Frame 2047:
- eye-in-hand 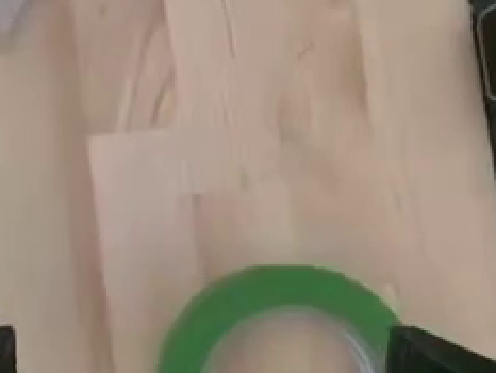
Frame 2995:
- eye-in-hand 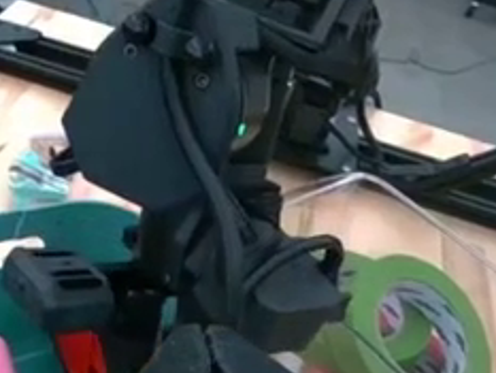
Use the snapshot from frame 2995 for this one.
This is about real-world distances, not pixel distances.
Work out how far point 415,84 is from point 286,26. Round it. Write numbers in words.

one hundred sixteen inches

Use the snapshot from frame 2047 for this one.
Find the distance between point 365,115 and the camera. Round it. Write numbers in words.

fourteen inches

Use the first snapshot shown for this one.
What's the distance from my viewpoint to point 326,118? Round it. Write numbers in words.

fourteen inches

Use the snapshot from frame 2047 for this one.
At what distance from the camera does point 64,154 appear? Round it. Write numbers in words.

thirteen inches

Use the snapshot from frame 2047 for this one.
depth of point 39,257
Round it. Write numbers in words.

thirteen inches

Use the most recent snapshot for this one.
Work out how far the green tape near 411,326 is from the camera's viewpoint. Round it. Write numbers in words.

twenty-one inches

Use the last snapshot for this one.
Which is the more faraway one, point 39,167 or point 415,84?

point 415,84

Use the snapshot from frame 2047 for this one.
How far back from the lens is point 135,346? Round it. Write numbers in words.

thirteen inches

